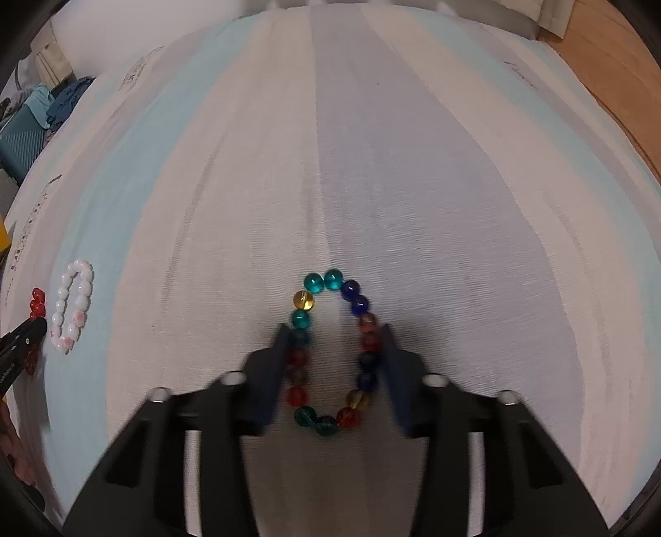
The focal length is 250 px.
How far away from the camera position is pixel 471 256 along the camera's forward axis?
0.438 feet

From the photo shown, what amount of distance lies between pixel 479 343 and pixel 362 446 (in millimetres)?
76

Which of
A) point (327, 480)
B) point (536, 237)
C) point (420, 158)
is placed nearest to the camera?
point (327, 480)

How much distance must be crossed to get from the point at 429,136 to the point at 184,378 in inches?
9.62

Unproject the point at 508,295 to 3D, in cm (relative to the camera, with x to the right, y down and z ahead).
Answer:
(9.8, 1.5, 12.2)

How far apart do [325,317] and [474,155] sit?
17.8 cm

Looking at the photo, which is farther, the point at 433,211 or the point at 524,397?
the point at 433,211

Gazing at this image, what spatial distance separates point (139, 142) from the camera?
0.209 meters

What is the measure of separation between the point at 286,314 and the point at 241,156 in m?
0.134

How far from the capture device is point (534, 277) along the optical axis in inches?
4.99

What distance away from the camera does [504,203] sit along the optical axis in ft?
0.501

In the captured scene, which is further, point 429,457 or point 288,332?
point 288,332

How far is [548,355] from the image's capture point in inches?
4.14

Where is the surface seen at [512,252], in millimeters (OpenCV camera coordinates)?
(111, -11, 135)

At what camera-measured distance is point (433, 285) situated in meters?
0.126

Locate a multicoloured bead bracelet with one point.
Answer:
[326, 284]

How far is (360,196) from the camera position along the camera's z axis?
0.153 m

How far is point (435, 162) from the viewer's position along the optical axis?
0.556ft
